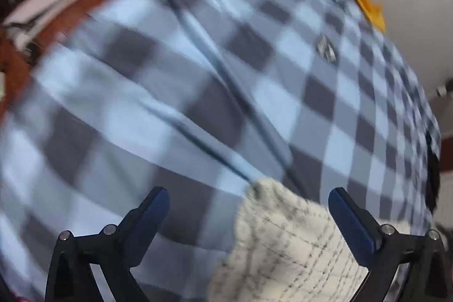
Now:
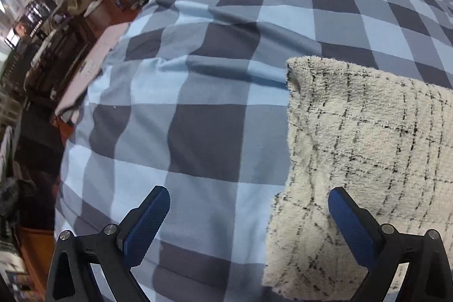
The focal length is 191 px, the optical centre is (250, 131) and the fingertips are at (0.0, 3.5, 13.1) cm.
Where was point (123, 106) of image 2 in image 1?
[89, 126]
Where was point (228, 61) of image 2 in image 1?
[214, 141]
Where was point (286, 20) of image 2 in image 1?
[275, 109]
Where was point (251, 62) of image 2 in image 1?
[233, 153]
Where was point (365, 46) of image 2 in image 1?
[320, 157]
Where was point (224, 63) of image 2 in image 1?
[210, 142]
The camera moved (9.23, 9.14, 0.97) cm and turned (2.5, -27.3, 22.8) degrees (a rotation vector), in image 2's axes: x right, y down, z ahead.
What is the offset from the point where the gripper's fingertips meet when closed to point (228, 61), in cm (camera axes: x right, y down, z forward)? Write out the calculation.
Match in image 1: (214, 141)
Lens distortion: small
Corrected for the turn = (214, 141) rotated by (-2.5, 27.3, -22.8) degrees = (313, 145)
Parallax in x = 313 − 228 = 85 px
Pixels from centre = 313 − 250 = 63 px
Depth = (focal length × move right − pixels from centre × move ahead) ÷ parallax = (191 × 9.23 − 63 × 0.97) ÷ 85 = (1762.93 − 61.11) ÷ 85 = 1701.82 ÷ 85 = 20.0 cm
Right of the camera ≈ -2.4 cm
Down from the camera ≈ -7.7 cm
From the fingertips = (right, down, depth) − fingertips = (-2.4, -7.7, 20.0) − (0.0, 3.5, 13.1) = (-2.4, -11.2, 6.9) cm
Would closing now pinch that exact spot? no
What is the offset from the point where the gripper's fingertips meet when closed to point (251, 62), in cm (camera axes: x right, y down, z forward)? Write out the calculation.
Match in image 1: (233, 153)
Lens distortion: small
Corrected for the turn = (233, 153) rotated by (-2.5, 27.3, -22.8) degrees = (339, 150)
Parallax in x = 339 − 251 = 88 px
Pixels from centre = 339 − 250 = 89 px
Depth = (focal length × move right − pixels from centre × move ahead) ÷ parallax = (191 × 9.23 − 89 × 0.97) ÷ 88 = (1762.93 − 86.33) ÷ 88 = 1676.6 ÷ 88 = 19.1 cm
Right of the camera ≈ 0.1 cm
Down from the camera ≈ -7.3 cm
From the fingertips = (right, down, depth) − fingertips = (0.1, -7.3, 19.1) − (0.0, 3.5, 13.1) = (0.1, -10.8, 6.0) cm
Would closing now pinch that exact spot? no
